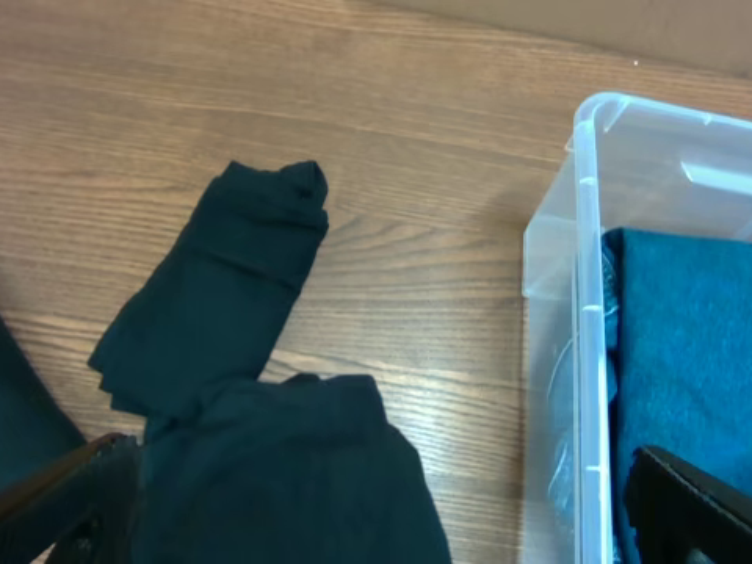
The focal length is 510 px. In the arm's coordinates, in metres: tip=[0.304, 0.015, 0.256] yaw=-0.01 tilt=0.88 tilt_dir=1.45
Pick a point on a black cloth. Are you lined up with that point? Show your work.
Black cloth: pixel (282, 475)
Where the gripper would land, going straight down: (325, 493)
Error right in the picture ≈ -0.025 m
Error up in the picture ≈ 0.009 m
Picture right, in the arm's axes = (cos(yaw), sin(yaw)) = (cos(-0.01), sin(-0.01)) = (1.000, -0.010)
Picture up, in the arm's axes = (-sin(yaw), cos(yaw)) = (0.010, 1.000)
Move = error right * picture right + error up * picture up = -0.025 * (1.000, -0.010) + 0.009 * (0.010, 1.000) = (-0.025, 0.009) m
New position = tip + move = (0.304, 0.015) + (-0.025, 0.009) = (0.279, 0.024) m
Length of the move = sqrt((-0.025)^2 + 0.009^2) = 0.027 m
Lined up (within 0.02 m)? 0.027 >= 0.02, so no
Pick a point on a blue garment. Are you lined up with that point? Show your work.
Blue garment: pixel (743, 353)
Where the gripper would land, going straight down: (325, 493)
Error right in the picture ≈ 0.275 m
Error up in the picture ≈ 0.088 m
Picture right, in the arm's axes = (cos(yaw), sin(yaw)) = (cos(-0.01), sin(-0.01)) = (1.000, -0.010)
Picture up, in the arm's axes = (-sin(yaw), cos(yaw)) = (0.010, 1.000)
Move = error right * picture right + error up * picture up = 0.275 * (1.000, -0.010) + 0.088 * (0.010, 1.000) = (0.276, 0.085) m
New position = tip + move = (0.304, 0.015) + (0.276, 0.085) = (0.580, 0.100) m
Length of the move = sqrt(0.276^2 + 0.085^2) = 0.289 m
Lined up (within 0.02 m)? 0.289 >= 0.02, so no
